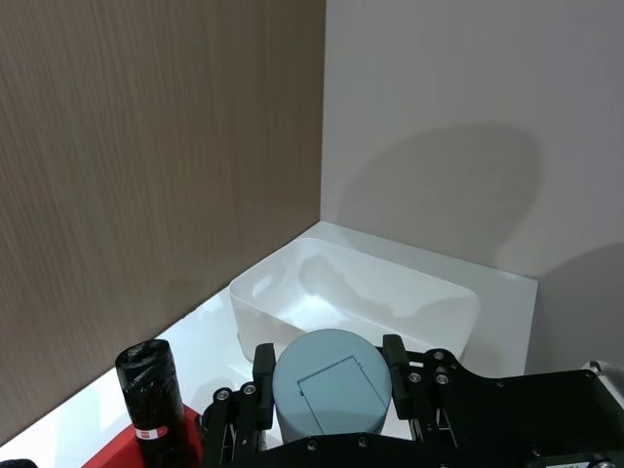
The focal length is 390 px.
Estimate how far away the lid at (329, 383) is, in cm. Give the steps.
Physical span ≈ 5.1 cm
Opposite edges: (273, 389), (390, 377)
Span in pixels = √((390 − 273)² + (389 − 377)²) = 118 px
Depth = focal length × physical span / span in pixels = 390 × 5.1 / 118 = 16.9 cm
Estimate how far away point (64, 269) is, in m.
0.45
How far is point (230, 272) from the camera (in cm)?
71.5
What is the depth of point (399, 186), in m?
0.81
